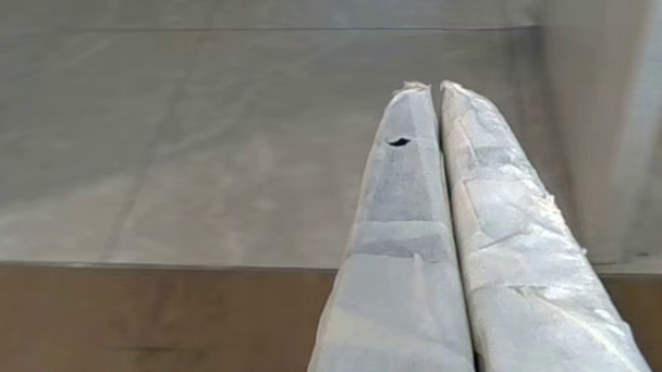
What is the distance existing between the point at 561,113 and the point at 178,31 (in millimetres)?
777

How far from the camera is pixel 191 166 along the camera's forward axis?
113.8 cm

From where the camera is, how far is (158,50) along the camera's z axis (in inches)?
54.95

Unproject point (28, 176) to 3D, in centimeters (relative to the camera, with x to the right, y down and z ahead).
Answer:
(-47.7, -1.7, 115.0)

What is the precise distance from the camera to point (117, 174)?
1138 mm

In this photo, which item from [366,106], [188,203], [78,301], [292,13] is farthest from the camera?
[292,13]

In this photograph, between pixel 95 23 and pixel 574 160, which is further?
pixel 95 23

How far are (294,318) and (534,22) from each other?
812 millimetres

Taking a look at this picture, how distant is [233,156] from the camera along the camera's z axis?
1.153 meters

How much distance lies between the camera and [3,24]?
1.505 metres

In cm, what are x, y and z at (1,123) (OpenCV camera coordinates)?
(-57.1, -11.1, 126.0)

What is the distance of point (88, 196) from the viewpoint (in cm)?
111.0

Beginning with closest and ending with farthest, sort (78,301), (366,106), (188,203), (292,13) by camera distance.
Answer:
(78,301) < (188,203) < (366,106) < (292,13)

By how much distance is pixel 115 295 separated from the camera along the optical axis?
96.8 centimetres

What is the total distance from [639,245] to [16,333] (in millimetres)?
832

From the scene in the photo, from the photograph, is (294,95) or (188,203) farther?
(294,95)

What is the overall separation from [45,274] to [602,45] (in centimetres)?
79.8

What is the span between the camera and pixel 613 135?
0.807 metres

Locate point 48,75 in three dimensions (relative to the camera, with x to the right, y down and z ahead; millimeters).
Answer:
(-531, -211, 1357)

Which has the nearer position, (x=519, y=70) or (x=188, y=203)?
(x=188, y=203)

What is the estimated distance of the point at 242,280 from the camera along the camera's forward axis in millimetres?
968

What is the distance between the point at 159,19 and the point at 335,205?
0.674 metres

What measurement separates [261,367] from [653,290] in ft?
1.670
